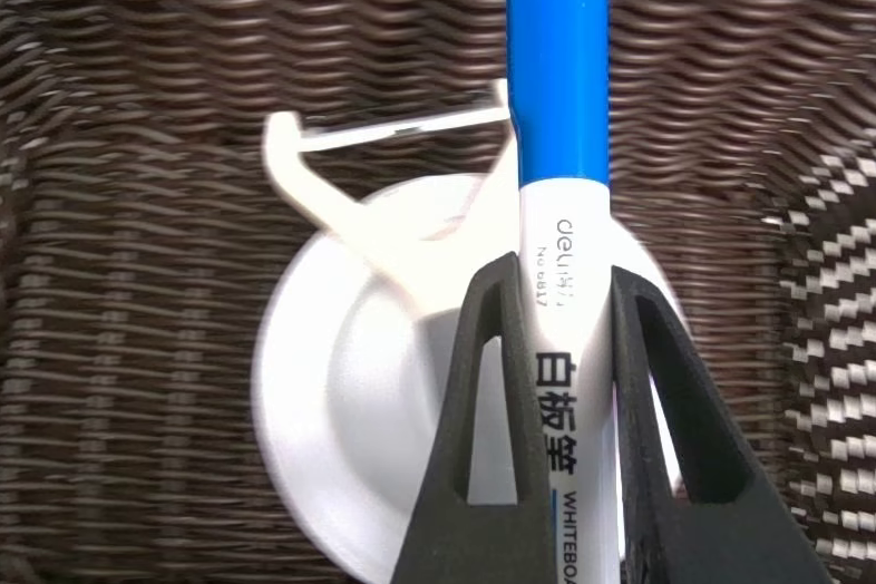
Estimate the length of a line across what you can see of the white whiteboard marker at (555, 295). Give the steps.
True span ≈ 1.7 cm
Opposite edges: (526, 296), (609, 294)
Span in pixels = √((609 - 526)² + (296 - 294)²) = 83 px
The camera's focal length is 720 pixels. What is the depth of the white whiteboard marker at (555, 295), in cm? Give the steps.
Depth = focal length · true span / span in pixels = 720 · 1.7 / 83 = 14.7 cm
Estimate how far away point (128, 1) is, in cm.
16.9
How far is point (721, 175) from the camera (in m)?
0.234
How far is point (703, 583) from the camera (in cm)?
9.2
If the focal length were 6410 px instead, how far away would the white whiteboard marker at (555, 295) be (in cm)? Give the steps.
Depth = focal length · true span / span in pixels = 6410 · 1.7 / 83 = 131.3 cm
